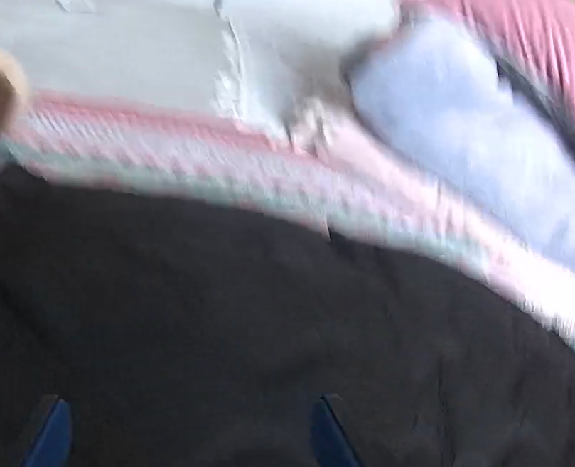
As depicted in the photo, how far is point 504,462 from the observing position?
230 mm

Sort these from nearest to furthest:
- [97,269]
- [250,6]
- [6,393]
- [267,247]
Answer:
1. [6,393]
2. [97,269]
3. [267,247]
4. [250,6]

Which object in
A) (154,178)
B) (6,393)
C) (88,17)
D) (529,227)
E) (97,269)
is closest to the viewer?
(6,393)

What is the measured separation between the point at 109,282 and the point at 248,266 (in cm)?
8.9

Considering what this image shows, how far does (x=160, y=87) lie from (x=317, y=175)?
0.251 m

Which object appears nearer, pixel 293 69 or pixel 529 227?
pixel 529 227

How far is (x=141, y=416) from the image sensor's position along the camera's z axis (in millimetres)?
175

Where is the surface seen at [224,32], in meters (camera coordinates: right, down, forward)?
(-0.132, -0.502, 0.996)

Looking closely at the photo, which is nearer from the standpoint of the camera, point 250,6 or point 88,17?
point 88,17

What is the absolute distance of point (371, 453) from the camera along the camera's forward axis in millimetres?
83

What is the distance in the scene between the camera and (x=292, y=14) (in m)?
1.878

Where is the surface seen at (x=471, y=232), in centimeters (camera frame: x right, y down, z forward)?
(23.2, -0.7, 51.5)

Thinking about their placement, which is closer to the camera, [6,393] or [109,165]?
[6,393]

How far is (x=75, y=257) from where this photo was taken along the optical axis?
231 millimetres

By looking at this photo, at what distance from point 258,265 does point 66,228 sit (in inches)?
4.91

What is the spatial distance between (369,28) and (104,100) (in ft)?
5.901

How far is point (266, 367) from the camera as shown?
22.4cm

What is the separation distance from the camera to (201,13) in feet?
3.716

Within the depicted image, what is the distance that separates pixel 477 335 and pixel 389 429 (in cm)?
14.2

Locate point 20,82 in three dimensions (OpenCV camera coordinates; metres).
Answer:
(-0.225, -0.144, 0.318)

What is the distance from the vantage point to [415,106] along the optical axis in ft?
1.581

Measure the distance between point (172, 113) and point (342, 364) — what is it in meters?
0.388

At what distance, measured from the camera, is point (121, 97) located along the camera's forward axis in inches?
19.77
